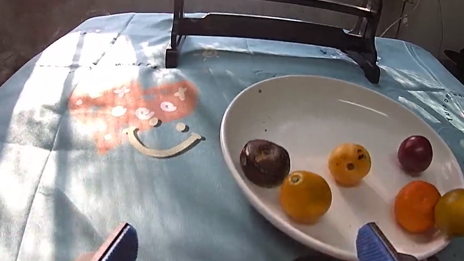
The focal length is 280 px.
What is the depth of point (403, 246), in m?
0.20
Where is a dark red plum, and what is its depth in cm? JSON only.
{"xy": [415, 154], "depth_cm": 25.7}
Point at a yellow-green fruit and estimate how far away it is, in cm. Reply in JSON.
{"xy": [458, 212], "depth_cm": 15.8}
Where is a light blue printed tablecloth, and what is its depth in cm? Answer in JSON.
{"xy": [15, 202], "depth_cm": 18.0}
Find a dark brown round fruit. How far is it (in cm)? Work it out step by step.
Position in the image: (264, 163)
Edges: (254, 183), (274, 143)
Apparent size = √((274 − 254)² + (183 − 143)²) = 45 px
Physical size ≈ 3.8 cm
Depth = focal length × physical size ÷ apparent size = 280 × 3.8 ÷ 45 = 23.6 cm
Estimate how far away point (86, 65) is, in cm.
36.0
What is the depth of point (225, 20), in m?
0.44
